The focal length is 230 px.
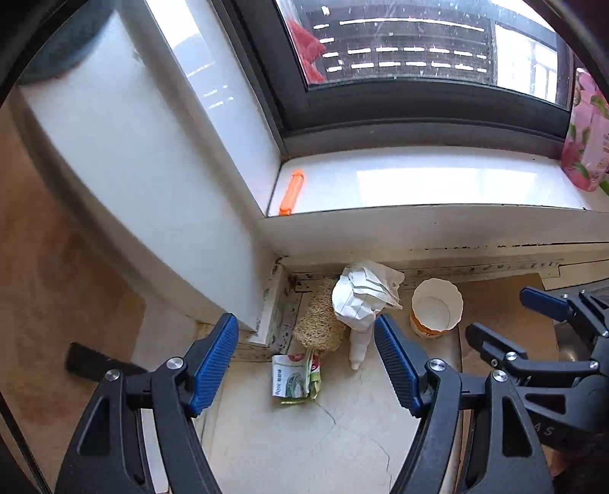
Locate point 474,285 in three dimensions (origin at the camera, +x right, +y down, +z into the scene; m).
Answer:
(0.215, 0.035, 0.234)

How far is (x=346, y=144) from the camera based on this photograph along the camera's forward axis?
0.258 m

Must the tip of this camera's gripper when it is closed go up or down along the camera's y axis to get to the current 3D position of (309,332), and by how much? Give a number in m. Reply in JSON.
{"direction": "down", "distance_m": 0.042}

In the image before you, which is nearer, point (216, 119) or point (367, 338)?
point (216, 119)

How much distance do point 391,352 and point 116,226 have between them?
164 mm

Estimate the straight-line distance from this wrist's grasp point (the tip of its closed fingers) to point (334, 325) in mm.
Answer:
114

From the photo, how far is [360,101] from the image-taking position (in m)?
0.231

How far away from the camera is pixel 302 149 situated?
10.76 inches

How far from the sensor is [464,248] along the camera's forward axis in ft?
0.684

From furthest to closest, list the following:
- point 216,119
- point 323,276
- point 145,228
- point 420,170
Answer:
point 323,276
point 420,170
point 216,119
point 145,228

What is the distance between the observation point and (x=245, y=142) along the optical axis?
21.4 cm

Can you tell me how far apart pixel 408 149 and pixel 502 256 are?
0.172 m

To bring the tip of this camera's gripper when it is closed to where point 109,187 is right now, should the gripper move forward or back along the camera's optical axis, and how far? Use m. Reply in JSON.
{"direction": "back", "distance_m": 0.036}

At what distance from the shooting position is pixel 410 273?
0.256m

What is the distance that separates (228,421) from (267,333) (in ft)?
0.424

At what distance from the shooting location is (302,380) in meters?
0.236

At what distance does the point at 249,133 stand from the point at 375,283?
205 millimetres

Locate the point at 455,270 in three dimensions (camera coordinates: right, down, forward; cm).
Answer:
(18.0, 1.5, 23.5)

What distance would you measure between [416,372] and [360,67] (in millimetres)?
308

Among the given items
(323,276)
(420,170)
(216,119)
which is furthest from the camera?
(323,276)

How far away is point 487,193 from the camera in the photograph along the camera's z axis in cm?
18.6

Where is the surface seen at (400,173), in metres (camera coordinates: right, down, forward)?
(0.107, -0.092, 0.231)

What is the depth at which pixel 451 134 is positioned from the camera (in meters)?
0.212

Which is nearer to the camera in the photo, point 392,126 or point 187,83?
point 187,83

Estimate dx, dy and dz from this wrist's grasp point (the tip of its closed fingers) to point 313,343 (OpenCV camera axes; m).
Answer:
(0.012, 0.051, 0.095)

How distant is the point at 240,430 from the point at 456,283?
0.314m

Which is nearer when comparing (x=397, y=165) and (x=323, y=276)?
(x=397, y=165)
